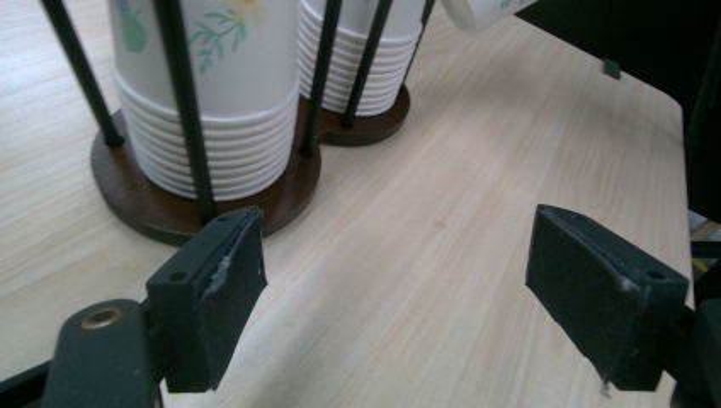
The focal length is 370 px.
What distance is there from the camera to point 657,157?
338 millimetres

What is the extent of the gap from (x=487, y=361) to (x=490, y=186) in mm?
119

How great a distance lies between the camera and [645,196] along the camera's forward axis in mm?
290

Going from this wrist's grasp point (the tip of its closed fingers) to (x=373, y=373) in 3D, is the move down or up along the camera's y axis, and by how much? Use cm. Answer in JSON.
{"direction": "down", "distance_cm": 6.1}

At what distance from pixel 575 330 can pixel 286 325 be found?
0.109 metres

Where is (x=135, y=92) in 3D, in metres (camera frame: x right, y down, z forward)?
(-0.080, -0.040, 0.130)

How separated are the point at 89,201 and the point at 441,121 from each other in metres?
0.223

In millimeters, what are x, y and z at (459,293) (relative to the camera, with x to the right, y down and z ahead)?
(50, 45, 185)

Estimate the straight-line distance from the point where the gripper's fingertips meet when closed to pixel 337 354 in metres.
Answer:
0.068

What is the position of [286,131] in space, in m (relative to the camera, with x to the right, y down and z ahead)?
(-0.033, -0.033, 0.166)

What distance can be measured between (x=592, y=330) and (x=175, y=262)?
0.271 ft

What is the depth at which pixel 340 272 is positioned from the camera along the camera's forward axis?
0.174 metres

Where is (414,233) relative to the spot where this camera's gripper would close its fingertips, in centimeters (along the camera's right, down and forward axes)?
(1.9, 0.9, 8.7)

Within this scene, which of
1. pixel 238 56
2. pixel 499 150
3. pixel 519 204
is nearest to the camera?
pixel 238 56

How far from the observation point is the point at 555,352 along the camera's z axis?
177mm

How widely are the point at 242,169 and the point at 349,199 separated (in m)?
0.066

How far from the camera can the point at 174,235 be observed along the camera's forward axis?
0.156 m

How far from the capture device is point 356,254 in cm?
18.3

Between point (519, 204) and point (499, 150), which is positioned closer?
point (519, 204)

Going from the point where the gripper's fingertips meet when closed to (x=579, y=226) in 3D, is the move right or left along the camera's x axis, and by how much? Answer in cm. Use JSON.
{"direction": "right", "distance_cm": 3.9}

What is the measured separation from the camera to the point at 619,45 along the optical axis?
1.845ft

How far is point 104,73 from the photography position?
0.216m

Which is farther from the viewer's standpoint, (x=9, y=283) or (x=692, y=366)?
(x=9, y=283)

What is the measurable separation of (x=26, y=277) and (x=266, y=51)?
123mm

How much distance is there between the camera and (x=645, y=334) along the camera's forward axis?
0.063 meters

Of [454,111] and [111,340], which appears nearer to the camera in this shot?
[111,340]

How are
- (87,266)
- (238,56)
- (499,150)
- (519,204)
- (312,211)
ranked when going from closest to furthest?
1. (238,56)
2. (87,266)
3. (312,211)
4. (519,204)
5. (499,150)
